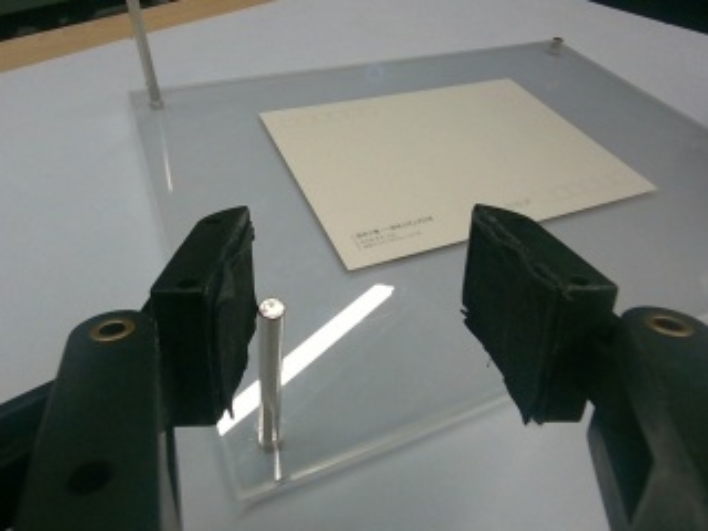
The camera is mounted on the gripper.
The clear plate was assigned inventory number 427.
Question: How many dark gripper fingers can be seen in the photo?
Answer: Two

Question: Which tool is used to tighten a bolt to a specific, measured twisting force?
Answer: A torque wrench

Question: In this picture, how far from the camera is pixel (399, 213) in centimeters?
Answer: 23.8 cm.

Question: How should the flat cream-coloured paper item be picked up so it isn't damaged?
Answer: Gently by an edge, without creasing it

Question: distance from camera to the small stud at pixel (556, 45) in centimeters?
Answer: 40.5 cm.

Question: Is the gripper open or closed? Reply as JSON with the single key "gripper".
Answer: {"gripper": "open"}

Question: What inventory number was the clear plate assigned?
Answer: The clear plate was assigned inventory number 427.

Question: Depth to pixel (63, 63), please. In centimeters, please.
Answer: 31.4 cm.

